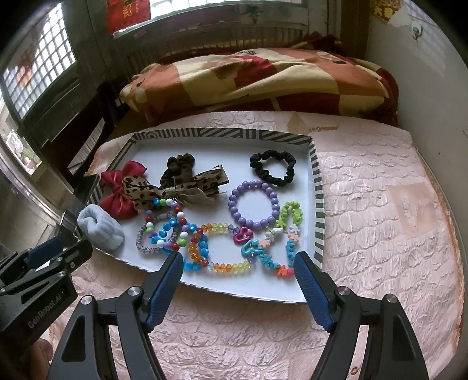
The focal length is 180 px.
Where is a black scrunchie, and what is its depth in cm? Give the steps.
Pixel: (263, 174)
Endpoints: (250, 166), (293, 169)
Size in pixels = √((293 − 250)² + (169 − 166)²) = 43 px
Physical size ≈ 6.0 cm
Distance = focal length × physical size / size in pixels = 180 × 6.0 / 43 = 25.1 cm
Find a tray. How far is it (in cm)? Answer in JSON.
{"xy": [228, 147], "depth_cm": 27.9}
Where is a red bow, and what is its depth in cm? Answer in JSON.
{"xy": [117, 205], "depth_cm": 22.8}
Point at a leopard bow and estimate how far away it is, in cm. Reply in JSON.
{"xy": [197, 190], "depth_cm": 20.7}
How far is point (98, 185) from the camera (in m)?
0.231
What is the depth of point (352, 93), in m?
0.242
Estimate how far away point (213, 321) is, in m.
0.159
